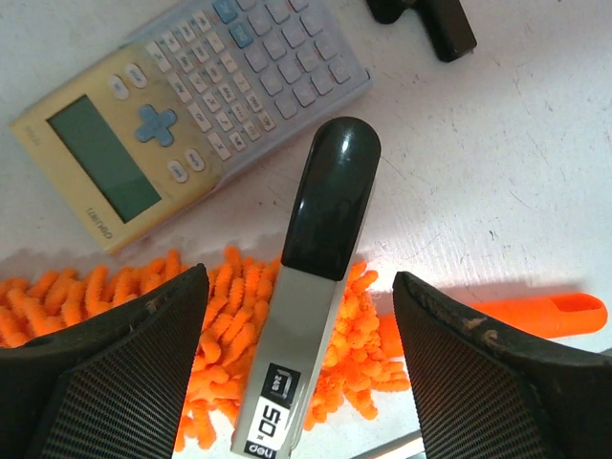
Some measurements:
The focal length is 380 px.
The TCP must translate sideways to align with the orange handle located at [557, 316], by 144 mm to the right.
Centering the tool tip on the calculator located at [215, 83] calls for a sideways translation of 42 mm to the left.
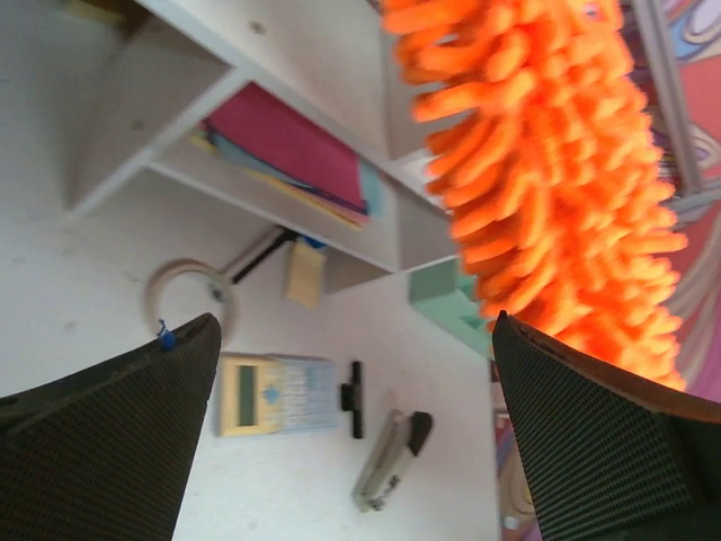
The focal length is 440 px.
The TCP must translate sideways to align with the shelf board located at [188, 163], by 130 mm to the left.
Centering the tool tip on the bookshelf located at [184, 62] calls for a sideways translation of 114 mm to the left.
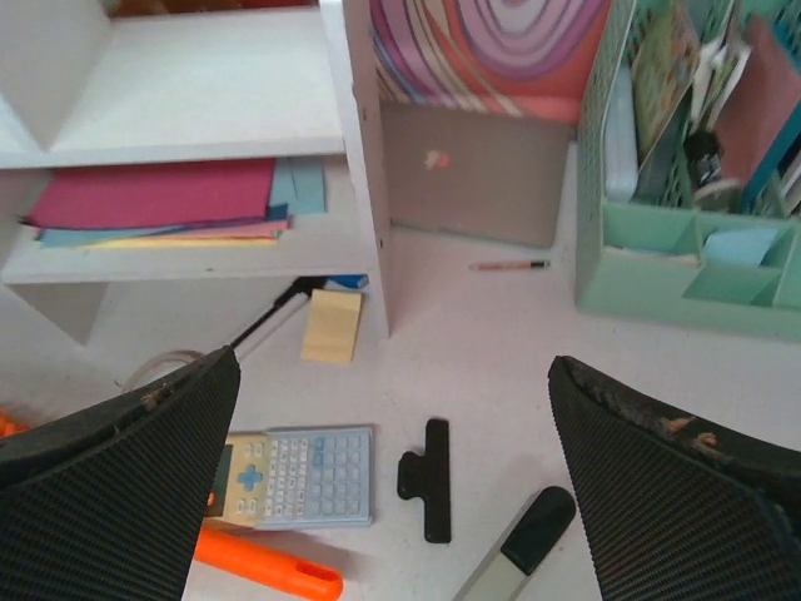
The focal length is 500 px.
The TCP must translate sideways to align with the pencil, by 110 mm to the right.
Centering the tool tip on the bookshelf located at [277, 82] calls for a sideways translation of 81 mm to the left.
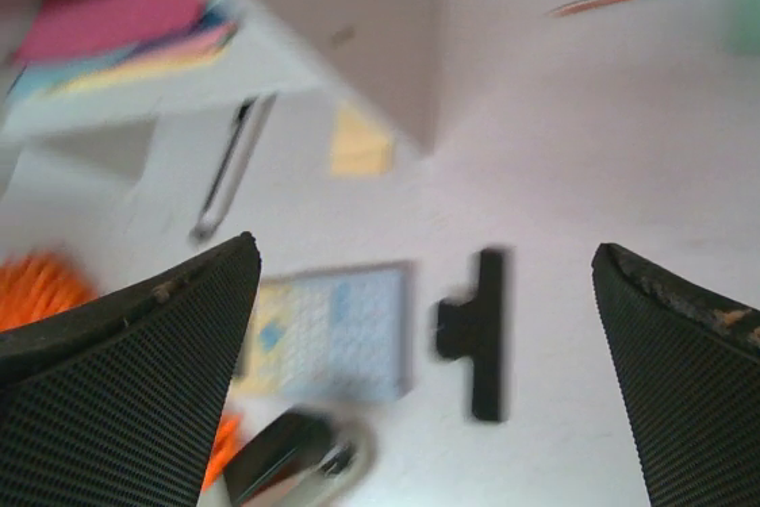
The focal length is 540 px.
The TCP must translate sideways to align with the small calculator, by 69 mm to the left.
